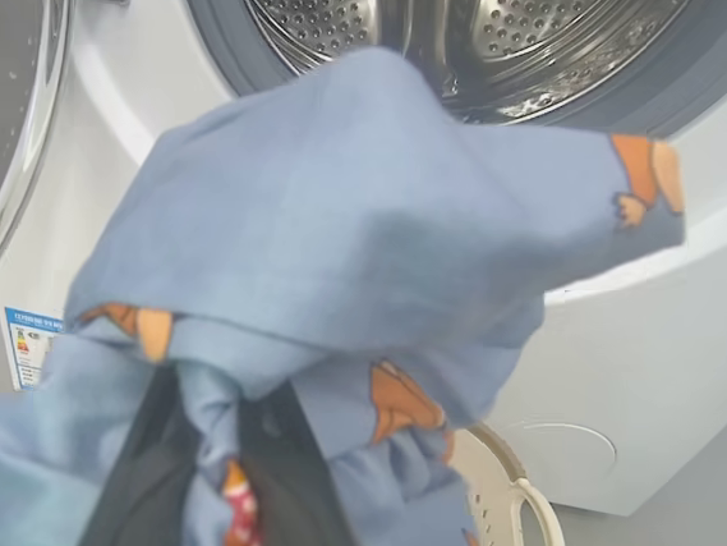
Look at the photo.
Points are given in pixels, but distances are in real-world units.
**Question:** distance between the spot at pixel (695, 278) and the spot at pixel (705, 425)?
**Answer:** Straight line: 152 mm.

**Question:** So how far away from us is the spot at pixel (599, 99) in this picture?
**Answer:** Its depth is about 426 mm.

**Question:** How far is it from the spot at pixel (23, 365) over to the spot at pixel (716, 492)?
**Answer:** About 680 mm, straight-line.

**Question:** ok so the spot at pixel (695, 278) and the spot at pixel (716, 492), which one is further away from the camera in this shot
**Answer:** The farther one is the spot at pixel (716, 492).

**Question:** Farther one, the spot at pixel (23, 365) or the spot at pixel (633, 545)?
**Answer:** My answer is the spot at pixel (633, 545).

**Question:** At what distance from the camera does the spot at pixel (695, 202) appear?
**Answer:** Maybe 423 mm.

**Question:** What's the depth to the spot at pixel (705, 425)?
**Answer:** I'd estimate 535 mm.

**Question:** Now find how far the spot at pixel (633, 545) is from the spot at pixel (599, 99).
**Answer:** ~419 mm

